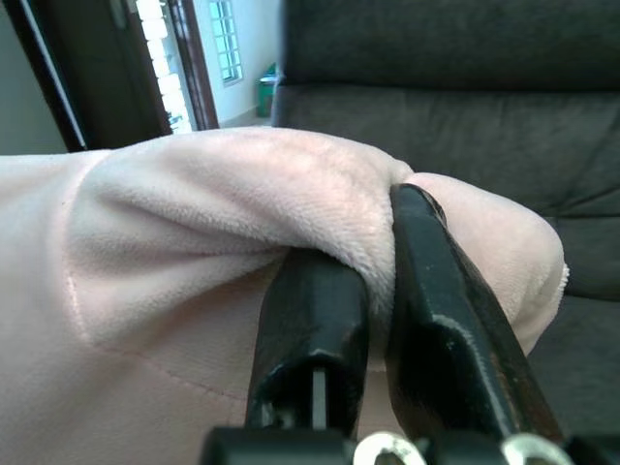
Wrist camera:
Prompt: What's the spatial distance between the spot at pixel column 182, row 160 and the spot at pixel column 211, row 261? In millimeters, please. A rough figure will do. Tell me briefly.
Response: About 21 millimetres.

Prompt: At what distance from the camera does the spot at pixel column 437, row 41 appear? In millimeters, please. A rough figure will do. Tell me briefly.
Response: About 613 millimetres from the camera.

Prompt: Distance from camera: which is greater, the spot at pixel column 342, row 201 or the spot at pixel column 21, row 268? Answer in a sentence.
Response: That would be the spot at pixel column 21, row 268.

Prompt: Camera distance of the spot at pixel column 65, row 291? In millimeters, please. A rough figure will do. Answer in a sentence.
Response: It's roughly 88 millimetres from the lens.

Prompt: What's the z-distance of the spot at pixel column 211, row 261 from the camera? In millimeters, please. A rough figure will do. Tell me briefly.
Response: 74 millimetres from the camera.

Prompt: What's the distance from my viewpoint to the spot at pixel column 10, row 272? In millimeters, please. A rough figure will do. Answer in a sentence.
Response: It's about 96 millimetres away.

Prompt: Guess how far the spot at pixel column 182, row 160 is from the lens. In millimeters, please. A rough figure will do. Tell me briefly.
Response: Looks like 77 millimetres.

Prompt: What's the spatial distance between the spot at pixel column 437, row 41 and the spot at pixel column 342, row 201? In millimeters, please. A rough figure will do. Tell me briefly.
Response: Roughly 649 millimetres in a straight line.

